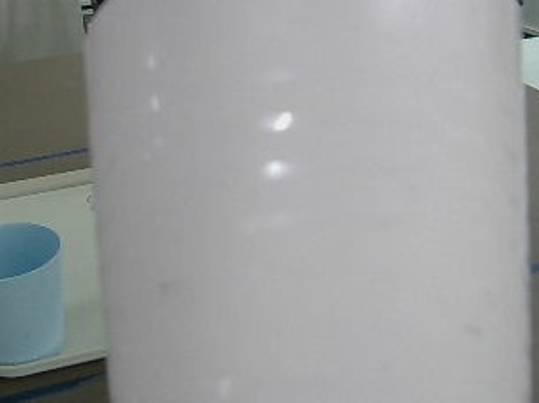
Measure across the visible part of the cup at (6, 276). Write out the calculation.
Real size ≈ 9.7 cm
Edge pixels: (4, 225), (12, 363)
Size in pixels = √((12 - 4)² + (363 - 225)²) = 138 px
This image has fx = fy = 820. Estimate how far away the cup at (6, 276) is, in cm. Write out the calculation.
Depth = focal length × real size / size in pixels = 820 × 9.7 / 138 = 57.6 cm
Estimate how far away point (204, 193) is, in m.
0.14
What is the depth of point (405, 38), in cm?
13.7
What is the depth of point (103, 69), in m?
0.16
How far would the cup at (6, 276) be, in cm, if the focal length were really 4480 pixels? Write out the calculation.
Depth = focal length × real size / size in pixels = 4480 × 9.7 / 138 = 314.9 cm
